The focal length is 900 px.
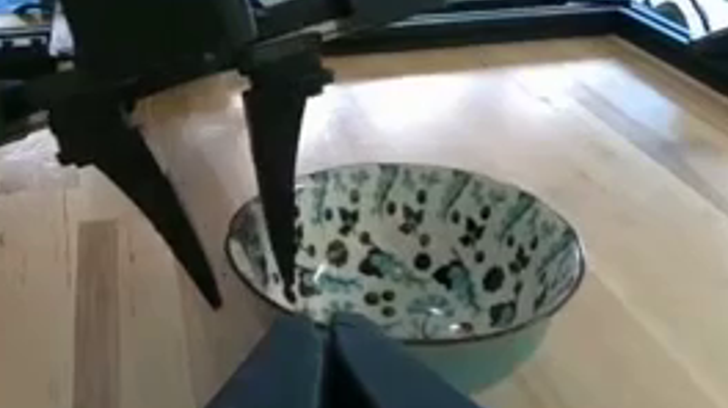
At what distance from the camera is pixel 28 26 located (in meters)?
0.670

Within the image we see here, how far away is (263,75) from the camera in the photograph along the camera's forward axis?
0.294 metres

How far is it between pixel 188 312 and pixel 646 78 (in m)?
0.395

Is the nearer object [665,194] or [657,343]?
[657,343]

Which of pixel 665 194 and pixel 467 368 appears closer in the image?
pixel 467 368

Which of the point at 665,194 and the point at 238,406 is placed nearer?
the point at 238,406

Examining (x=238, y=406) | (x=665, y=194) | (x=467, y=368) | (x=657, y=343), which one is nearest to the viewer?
(x=238, y=406)

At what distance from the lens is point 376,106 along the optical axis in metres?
0.577

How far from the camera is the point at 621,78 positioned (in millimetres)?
634

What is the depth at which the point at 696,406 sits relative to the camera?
0.332 meters

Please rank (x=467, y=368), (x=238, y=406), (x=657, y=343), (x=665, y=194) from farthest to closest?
(x=665, y=194), (x=657, y=343), (x=467, y=368), (x=238, y=406)

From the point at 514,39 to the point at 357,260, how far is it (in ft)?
1.284

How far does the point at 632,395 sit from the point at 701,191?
0.595ft

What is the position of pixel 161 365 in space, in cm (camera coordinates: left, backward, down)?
(7.8, -33.6, 6.2)

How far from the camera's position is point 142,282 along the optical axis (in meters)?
0.386

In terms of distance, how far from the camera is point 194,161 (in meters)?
0.500

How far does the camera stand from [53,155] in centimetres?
49.6

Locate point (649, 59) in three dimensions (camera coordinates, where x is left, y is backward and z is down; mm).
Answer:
(-198, -671, -103)

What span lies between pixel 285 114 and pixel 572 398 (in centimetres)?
14.4

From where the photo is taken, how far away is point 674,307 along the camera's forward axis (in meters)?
0.387

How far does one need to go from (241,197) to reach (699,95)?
0.320 metres

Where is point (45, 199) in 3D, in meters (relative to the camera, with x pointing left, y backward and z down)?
(0.167, -0.451, -0.002)

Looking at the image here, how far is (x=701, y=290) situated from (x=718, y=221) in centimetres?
6.8
